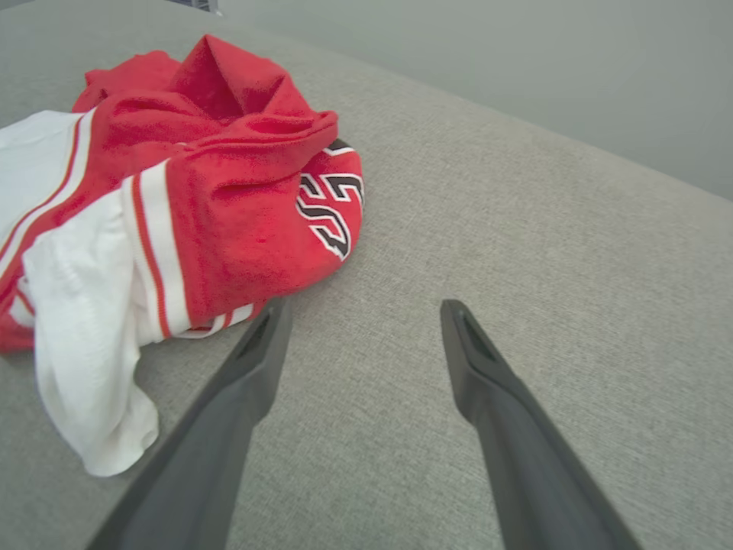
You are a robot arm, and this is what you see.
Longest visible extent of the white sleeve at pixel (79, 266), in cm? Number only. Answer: 10.5
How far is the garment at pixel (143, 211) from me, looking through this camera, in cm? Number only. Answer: 14.7
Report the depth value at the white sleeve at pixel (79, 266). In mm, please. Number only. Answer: 143
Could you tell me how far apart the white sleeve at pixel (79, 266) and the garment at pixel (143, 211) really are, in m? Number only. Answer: 0.032
